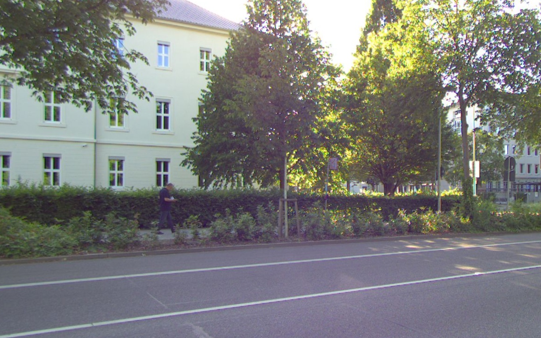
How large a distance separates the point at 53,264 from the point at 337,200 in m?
14.3

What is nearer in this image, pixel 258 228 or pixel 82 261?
pixel 82 261

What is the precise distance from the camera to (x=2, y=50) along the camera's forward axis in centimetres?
1301

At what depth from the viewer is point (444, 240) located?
13575 millimetres

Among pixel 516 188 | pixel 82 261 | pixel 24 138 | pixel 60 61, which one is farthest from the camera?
pixel 516 188

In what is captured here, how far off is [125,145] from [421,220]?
2157 cm

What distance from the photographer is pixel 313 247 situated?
485 inches

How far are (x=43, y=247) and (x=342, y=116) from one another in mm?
16045

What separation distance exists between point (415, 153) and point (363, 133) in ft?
11.3

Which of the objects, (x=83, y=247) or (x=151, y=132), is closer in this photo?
(x=83, y=247)

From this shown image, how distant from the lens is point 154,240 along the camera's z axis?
41.3ft

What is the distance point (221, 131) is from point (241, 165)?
2.11m

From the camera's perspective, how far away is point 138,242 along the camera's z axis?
1268cm

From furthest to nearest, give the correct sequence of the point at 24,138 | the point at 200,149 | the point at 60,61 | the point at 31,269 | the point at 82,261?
the point at 24,138, the point at 200,149, the point at 60,61, the point at 82,261, the point at 31,269

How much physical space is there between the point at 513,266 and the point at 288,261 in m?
4.42

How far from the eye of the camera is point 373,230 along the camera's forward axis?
15912mm

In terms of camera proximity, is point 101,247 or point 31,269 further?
point 101,247

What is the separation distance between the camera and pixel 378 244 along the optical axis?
42.2 feet

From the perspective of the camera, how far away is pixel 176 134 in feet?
111

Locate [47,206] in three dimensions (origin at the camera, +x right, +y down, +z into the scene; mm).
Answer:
(-7676, 1265, 16702)

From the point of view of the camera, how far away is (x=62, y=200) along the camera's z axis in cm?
1692

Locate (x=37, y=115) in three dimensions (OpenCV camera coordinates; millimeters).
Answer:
(-14281, -3151, 30070)

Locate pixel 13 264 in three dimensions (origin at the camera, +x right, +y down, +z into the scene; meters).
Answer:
(-5.23, 1.90, 9.91)
